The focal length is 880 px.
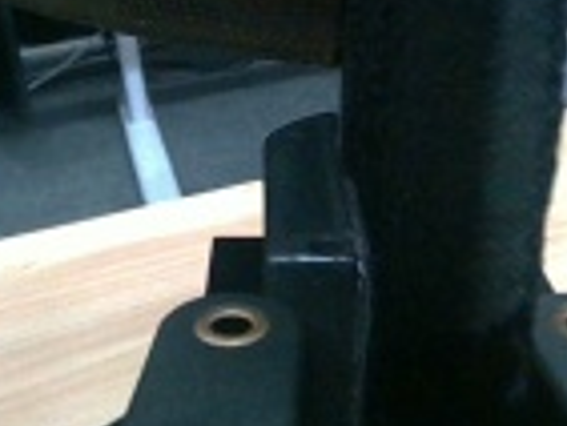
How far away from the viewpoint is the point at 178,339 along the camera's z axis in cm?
7.5

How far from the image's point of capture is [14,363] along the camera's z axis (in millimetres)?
421

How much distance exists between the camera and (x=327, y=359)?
0.09 metres

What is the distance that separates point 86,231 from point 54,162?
1319mm

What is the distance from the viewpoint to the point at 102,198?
1.66 m

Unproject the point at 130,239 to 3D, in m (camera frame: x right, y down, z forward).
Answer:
(-0.087, 0.014, 0.502)

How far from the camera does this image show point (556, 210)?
0.50 metres

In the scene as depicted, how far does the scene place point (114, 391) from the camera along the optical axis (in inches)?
15.84

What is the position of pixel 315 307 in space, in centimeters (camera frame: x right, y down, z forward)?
(0.3, 0.9, 8.5)

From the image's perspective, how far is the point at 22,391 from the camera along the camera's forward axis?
406 millimetres

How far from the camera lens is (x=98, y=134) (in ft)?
6.12

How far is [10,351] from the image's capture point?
1.405ft

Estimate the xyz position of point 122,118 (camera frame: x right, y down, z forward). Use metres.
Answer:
(-0.347, -0.206, 1.878)
